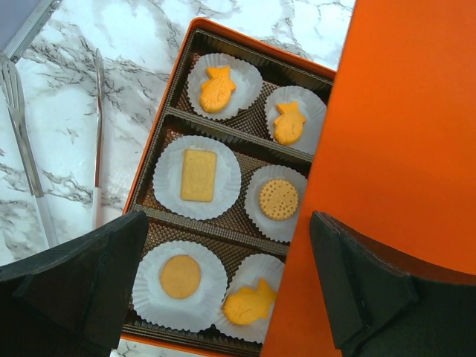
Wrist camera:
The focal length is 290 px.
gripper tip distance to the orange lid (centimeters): 10.9
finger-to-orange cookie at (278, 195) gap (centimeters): 19.7
